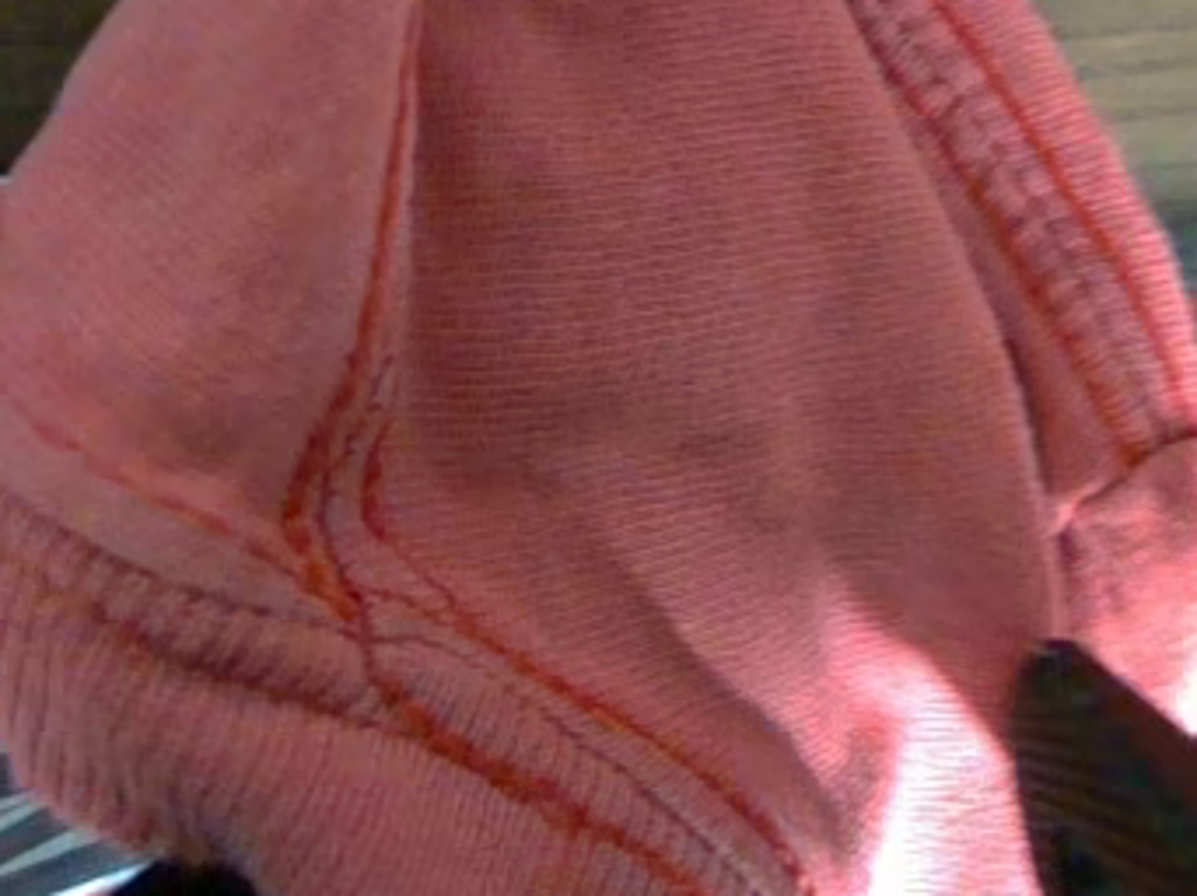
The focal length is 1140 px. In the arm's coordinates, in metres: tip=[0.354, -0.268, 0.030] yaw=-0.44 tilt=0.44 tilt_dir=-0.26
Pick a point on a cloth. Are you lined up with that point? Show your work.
Cloth: pixel (568, 369)
Spot straight below the gripper: (733, 702)
Offset right in the image ≈ -0.008 m
Offset up in the image ≈ 0.025 m
Image right, in the arm's axes = (cos(yaw), sin(yaw)) = (cos(-0.44), sin(-0.44)) = (0.905, -0.426)
Image up, in the arm's axes = (-sin(yaw), cos(yaw)) = (0.426, 0.905)
Move = offset right · image right + offset up · image up = -0.008 · (0.905, -0.426) + 0.025 · (0.426, 0.905) = (0.003, 0.026) m
Target = tip + move = (0.354, -0.268) + (0.003, 0.026) = (0.357, -0.242) m
Distance to move = √(0.003² + 0.026²) = 0.026 m
Lined up (within 0.02 m)? 0.026 ≥ 0.02, so no
